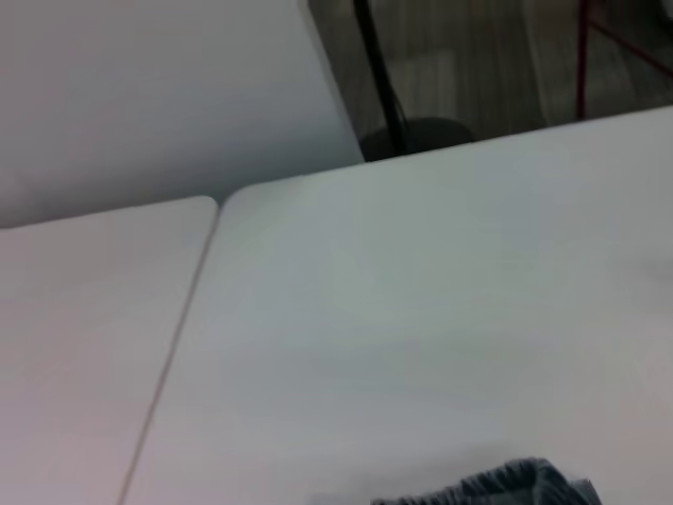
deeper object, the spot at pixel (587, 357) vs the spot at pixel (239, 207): the spot at pixel (239, 207)
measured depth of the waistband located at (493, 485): 37 cm
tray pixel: not found
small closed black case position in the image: can't see any small closed black case
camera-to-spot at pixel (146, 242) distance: 66 cm
